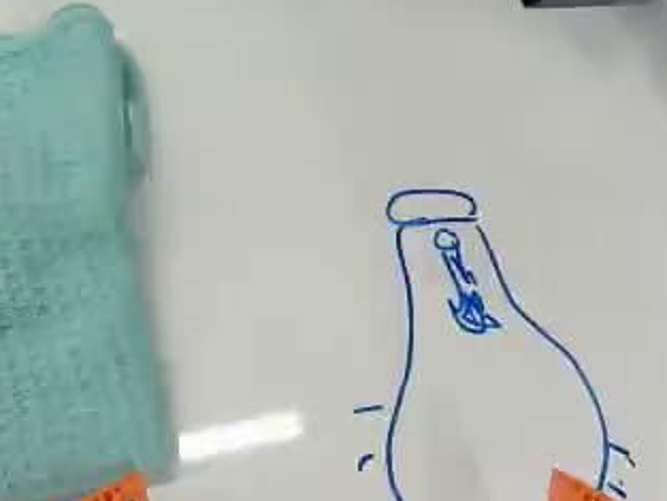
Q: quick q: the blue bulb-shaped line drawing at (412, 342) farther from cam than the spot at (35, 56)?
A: no
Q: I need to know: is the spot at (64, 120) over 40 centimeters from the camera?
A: no
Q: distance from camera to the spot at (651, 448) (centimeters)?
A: 19.8 centimeters
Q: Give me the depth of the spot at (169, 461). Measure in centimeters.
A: 19.0 centimeters
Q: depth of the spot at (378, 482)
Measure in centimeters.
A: 18.8 centimeters
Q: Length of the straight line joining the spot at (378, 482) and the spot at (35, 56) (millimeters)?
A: 247 millimeters
